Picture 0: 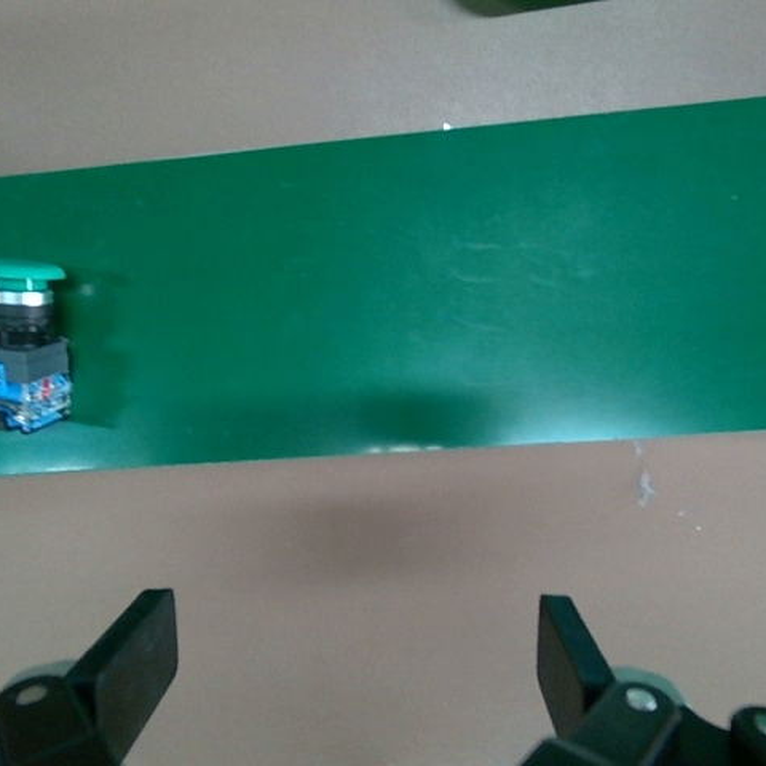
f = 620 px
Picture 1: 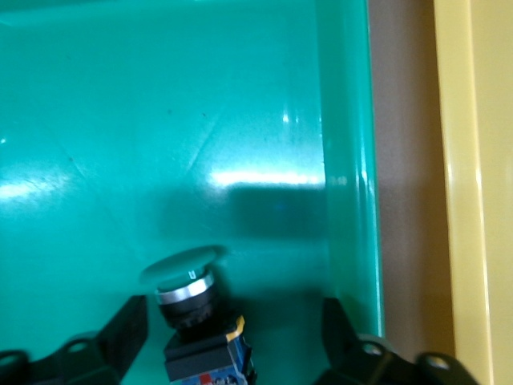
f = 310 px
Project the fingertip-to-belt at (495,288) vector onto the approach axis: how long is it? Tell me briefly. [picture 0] 133mm.
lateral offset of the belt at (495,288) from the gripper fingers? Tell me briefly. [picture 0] Roughly 55mm to the right.
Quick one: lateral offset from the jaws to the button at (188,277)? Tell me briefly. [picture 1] Approximately 23mm to the left.
